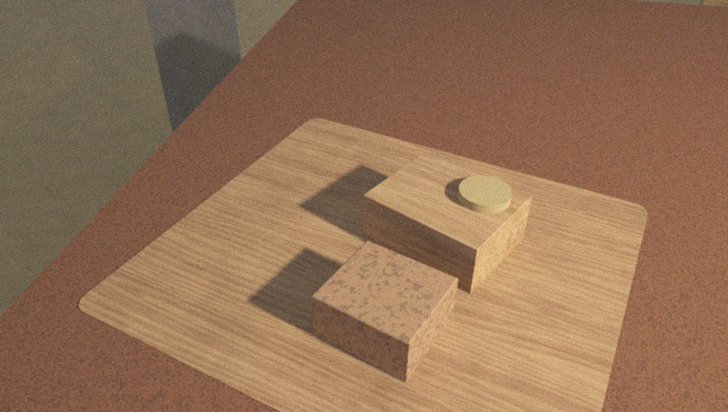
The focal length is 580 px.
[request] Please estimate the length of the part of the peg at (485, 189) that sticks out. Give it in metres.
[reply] 0.007 meters
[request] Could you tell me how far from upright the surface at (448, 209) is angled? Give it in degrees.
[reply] 90 degrees
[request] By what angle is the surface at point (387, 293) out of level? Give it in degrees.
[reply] 0 degrees
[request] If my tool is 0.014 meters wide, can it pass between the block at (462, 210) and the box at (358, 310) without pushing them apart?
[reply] yes
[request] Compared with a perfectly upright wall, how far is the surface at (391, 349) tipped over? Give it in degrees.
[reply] 0 degrees
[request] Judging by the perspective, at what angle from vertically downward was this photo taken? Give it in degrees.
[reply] 53 degrees
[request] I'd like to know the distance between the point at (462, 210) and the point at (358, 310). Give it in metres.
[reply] 0.119 meters
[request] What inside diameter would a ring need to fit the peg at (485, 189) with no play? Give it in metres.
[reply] 0.039 meters
